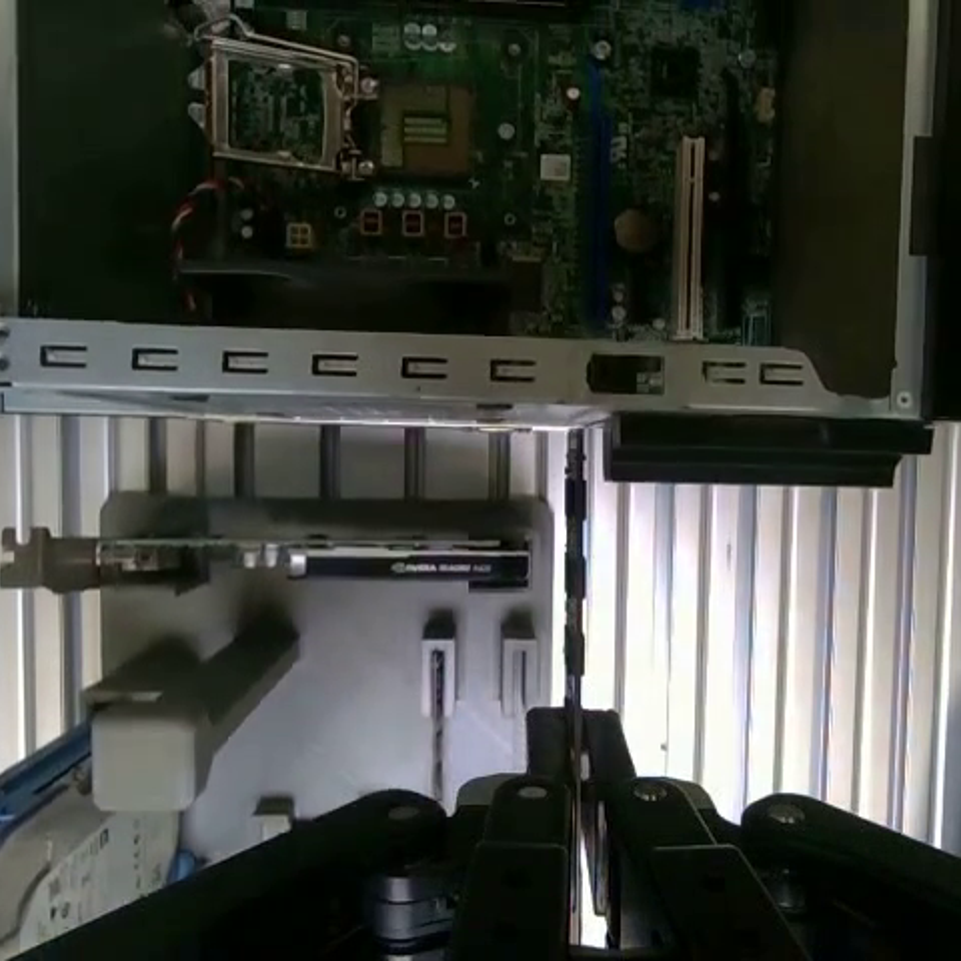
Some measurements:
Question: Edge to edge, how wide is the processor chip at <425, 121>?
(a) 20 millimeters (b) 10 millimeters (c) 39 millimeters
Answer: (c) 39 millimeters

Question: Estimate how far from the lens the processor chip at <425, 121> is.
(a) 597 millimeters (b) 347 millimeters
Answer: (b) 347 millimeters

